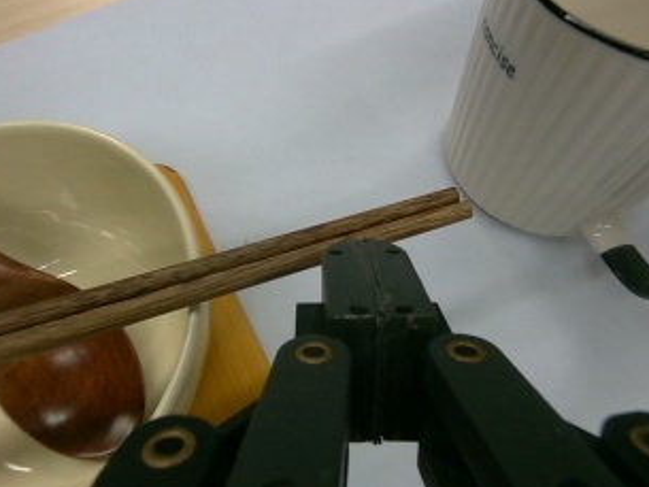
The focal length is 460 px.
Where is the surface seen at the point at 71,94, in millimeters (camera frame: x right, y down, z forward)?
(-131, -77, 237)

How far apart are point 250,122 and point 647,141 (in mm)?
162

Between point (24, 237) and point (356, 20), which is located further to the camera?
point (356, 20)

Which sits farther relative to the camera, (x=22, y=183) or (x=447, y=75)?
(x=447, y=75)

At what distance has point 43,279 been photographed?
0.473 ft

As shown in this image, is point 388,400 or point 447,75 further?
point 447,75

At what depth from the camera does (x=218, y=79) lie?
23.7cm

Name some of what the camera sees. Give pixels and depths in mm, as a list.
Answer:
- wooden coaster [228, 349]: 175 mm
- cream bowl [86, 203]: 161 mm
- brown wooden spoon [64, 394]: 141 mm

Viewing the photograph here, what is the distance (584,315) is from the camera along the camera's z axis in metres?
0.180

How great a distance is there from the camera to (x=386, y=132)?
0.719ft

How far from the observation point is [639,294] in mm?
154

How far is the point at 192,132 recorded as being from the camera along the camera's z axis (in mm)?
223

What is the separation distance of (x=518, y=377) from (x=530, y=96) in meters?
0.100

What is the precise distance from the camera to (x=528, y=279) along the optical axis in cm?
18.6

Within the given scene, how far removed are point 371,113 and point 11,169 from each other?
0.151 meters

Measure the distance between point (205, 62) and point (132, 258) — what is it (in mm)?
124

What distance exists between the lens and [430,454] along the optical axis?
2.94 inches

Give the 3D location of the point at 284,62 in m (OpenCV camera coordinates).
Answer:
(-0.021, -0.094, 0.241)
